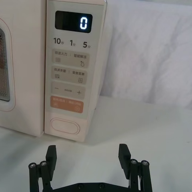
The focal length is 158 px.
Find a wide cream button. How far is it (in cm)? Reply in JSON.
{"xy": [65, 126], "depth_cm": 29.3}
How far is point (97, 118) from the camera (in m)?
0.413
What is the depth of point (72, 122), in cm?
28.5
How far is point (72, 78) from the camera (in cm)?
25.1
